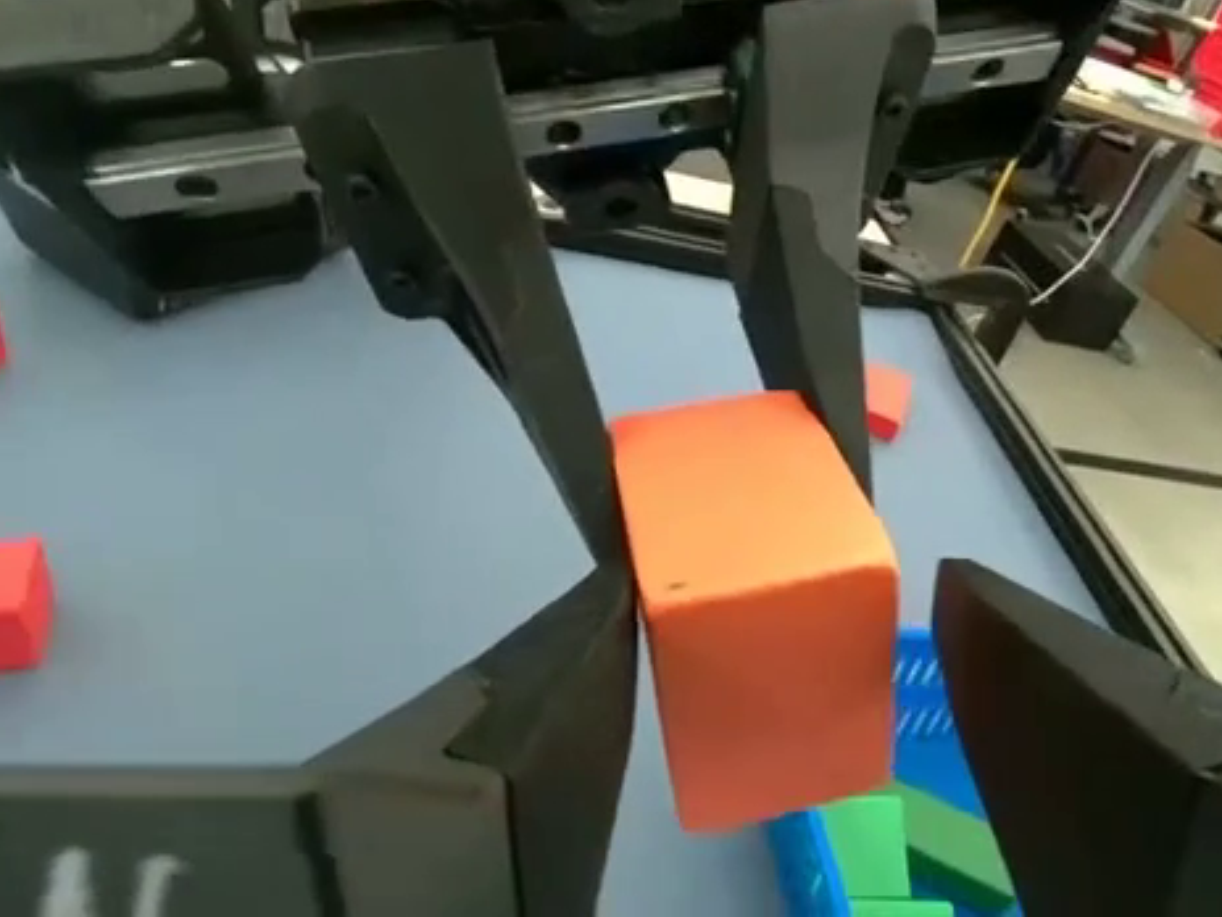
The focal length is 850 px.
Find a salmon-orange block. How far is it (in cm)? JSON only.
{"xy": [762, 552], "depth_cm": 9.6}
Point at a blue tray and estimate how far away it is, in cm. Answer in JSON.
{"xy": [930, 768], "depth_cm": 32.4}
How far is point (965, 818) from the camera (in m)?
0.296
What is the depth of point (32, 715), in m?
0.248
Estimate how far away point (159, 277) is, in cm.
15.7
